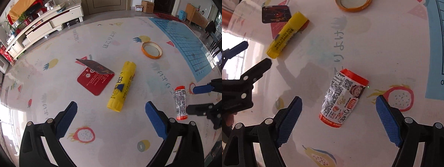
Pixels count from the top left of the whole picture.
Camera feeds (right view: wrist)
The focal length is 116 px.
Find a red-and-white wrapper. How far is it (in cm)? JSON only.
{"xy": [343, 98], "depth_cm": 13.4}
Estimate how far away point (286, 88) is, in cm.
18.5
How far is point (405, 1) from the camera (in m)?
0.137
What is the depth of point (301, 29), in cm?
19.2
